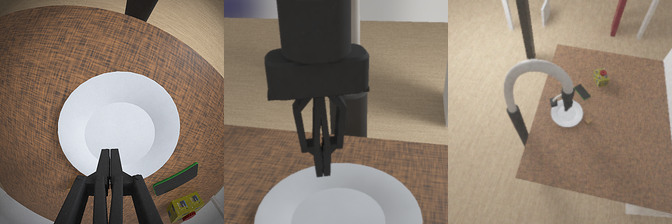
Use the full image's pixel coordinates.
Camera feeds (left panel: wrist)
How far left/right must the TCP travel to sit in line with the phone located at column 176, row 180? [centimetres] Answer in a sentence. My estimate is 17.4 centimetres right.
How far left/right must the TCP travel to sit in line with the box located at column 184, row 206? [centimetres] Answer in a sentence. My estimate is 25.0 centimetres right.
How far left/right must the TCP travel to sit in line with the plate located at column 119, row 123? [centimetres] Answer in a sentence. My estimate is 1.5 centimetres right.
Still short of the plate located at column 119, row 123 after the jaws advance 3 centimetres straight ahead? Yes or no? yes
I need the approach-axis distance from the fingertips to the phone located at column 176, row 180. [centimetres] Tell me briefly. Around 6.3 centimetres to go.
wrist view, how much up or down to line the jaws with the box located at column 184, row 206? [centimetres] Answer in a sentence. It's 29.0 centimetres down.
